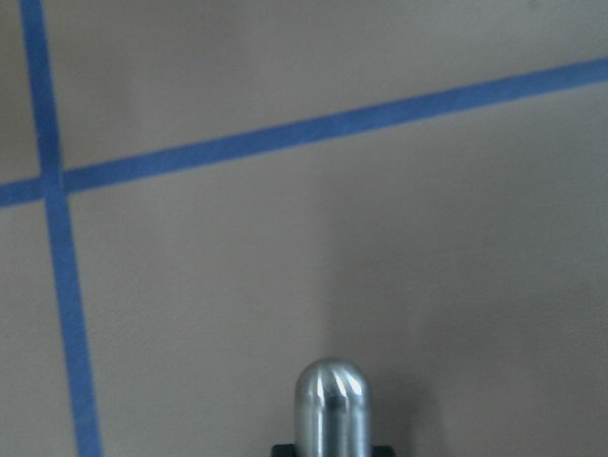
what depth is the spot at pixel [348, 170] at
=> Depth: 198 millimetres.
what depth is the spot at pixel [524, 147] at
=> Depth: 199 millimetres.
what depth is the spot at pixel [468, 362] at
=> Depth: 184 millimetres.
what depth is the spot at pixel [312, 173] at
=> Depth: 198 millimetres.
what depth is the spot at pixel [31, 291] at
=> Depth: 192 millimetres.
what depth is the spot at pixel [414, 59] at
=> Depth: 206 millimetres.
